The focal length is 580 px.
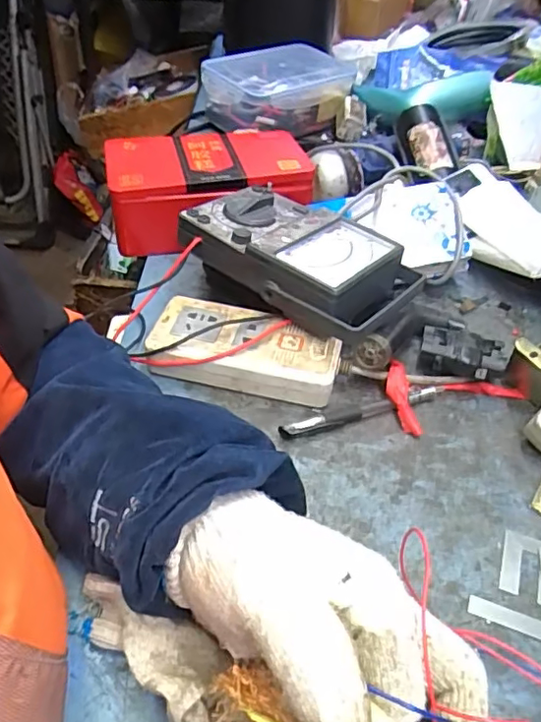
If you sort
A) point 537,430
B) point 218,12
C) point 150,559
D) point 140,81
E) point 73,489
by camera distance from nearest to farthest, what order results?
1. point 150,559
2. point 73,489
3. point 537,430
4. point 218,12
5. point 140,81

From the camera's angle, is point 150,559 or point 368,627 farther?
point 150,559

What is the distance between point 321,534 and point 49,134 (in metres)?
2.058

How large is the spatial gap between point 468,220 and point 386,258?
6.31 inches

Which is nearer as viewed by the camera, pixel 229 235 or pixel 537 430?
pixel 537 430

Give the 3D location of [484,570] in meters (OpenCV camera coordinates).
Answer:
(0.132, 0.129, 0.354)

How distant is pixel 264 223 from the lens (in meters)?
0.494

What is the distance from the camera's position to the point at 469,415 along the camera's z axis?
448 mm

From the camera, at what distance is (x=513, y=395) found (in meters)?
0.465

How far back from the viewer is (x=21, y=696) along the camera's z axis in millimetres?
219

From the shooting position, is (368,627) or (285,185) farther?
(285,185)

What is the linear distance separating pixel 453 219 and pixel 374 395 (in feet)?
0.704

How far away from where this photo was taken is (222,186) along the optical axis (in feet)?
1.832

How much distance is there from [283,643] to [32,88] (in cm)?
199.2

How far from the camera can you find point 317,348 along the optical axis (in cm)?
45.0

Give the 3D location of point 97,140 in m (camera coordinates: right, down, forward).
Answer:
(-0.408, -0.522, 1.360)

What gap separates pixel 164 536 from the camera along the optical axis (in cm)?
25.6

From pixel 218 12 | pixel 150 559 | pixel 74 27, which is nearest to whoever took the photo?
pixel 150 559

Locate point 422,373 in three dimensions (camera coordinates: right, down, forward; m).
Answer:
(0.125, 0.010, 0.473)

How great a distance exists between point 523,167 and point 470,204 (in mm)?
194

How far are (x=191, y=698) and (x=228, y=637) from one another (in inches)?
1.61

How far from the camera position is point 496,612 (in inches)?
13.17

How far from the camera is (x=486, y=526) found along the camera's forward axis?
0.376 metres
